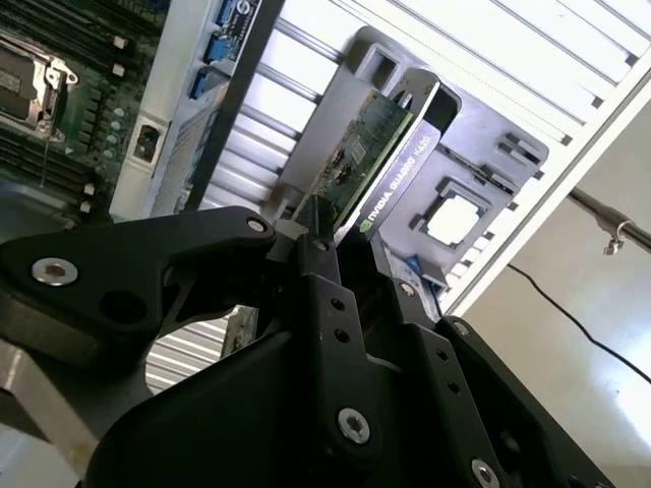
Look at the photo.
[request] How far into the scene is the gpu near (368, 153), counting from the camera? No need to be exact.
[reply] roughly 13 centimetres
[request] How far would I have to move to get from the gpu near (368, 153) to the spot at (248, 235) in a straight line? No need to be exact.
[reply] roughly 5 centimetres
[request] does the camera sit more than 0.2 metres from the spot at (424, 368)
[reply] no
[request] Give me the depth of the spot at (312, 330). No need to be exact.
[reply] roughly 8 centimetres
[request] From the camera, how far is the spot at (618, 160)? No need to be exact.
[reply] roughly 126 centimetres
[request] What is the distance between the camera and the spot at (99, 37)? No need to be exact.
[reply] roughly 32 centimetres
